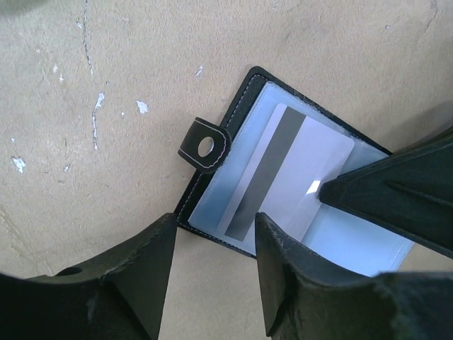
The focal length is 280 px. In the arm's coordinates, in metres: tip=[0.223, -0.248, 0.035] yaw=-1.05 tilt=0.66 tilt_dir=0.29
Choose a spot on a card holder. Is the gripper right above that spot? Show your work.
Card holder: at (208, 212)
Going straight down, the gripper lands at: (210, 207)
Gap right in the image: about -0.001 m
Gap up in the image: about -0.003 m
Image right, in the arm's axes = (cos(yaw), sin(yaw)) = (cos(-1.05), sin(-1.05)) = (0.498, -0.867)
Image up, in the arm's axes = (-sin(yaw), cos(yaw)) = (0.867, 0.498)
Move = gap right * image right + gap up * image up = -0.001 * (0.498, -0.867) + (-0.003) * (0.867, 0.498) = (-0.003, -0.001) m
Goal = tip + move = (0.223, -0.248) + (-0.003, -0.001) = (0.220, -0.249) m
Length of the move = sqrt((-0.003)^2 + (-0.001)^2) = 0.003 m
Lined up (within 0.02 m)? 0.003 < 0.02, so yes
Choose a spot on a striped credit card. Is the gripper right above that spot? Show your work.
Striped credit card: at (299, 154)
Going straight down, the gripper lands at: (210, 207)
Gap right in the image: about 0.054 m
Gap up in the image: about 0.031 m
Image right, in the arm's axes = (cos(yaw), sin(yaw)) = (cos(-1.05), sin(-1.05)) = (0.498, -0.867)
Image up, in the arm's axes = (-sin(yaw), cos(yaw)) = (0.867, 0.498)
Move = gap right * image right + gap up * image up = 0.054 * (0.498, -0.867) + 0.031 * (0.867, 0.498) = (0.054, -0.031) m
Goal = tip + move = (0.223, -0.248) + (0.054, -0.031) = (0.277, -0.279) m
Length of the move = sqrt(0.054^2 + (-0.031)^2) = 0.062 m
Lined up (within 0.02 m)? 0.062 >= 0.02, so no
